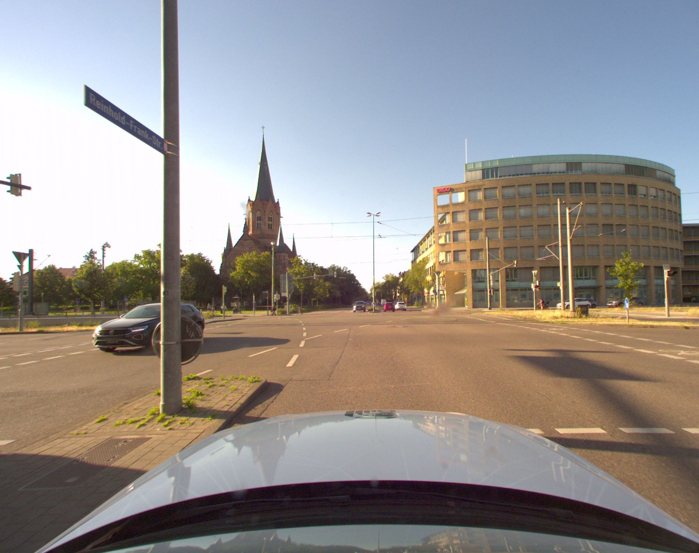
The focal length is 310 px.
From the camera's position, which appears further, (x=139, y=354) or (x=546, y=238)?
(x=546, y=238)

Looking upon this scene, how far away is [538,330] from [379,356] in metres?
8.44

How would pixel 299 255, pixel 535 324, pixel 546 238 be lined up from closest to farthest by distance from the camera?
pixel 535 324 < pixel 546 238 < pixel 299 255

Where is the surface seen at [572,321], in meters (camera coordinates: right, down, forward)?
(12.11, 2.43, 15.98)

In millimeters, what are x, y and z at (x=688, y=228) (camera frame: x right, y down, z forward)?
(72488, -10153, 62602)

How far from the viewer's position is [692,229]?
62.7m

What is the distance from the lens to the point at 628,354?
284 inches

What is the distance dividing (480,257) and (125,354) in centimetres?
5297

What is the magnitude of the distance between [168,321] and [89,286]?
2269 inches

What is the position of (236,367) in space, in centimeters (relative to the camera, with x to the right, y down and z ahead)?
(-258, 208, 723)

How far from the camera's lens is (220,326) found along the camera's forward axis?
20685 millimetres

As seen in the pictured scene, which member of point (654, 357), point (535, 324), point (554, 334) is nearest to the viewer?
point (654, 357)

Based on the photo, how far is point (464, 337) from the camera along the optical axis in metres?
10.7

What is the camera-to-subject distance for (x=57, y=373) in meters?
7.58

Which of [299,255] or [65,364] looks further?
[299,255]

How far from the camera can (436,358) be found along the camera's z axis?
7.30 metres

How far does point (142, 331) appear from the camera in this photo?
10434mm

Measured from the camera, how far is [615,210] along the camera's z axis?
50.7 metres

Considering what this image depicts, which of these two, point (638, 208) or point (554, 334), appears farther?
point (638, 208)

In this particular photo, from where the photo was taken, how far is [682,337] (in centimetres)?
979

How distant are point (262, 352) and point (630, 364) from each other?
899 centimetres

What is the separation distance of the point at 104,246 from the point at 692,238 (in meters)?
116

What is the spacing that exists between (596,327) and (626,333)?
8.26 ft
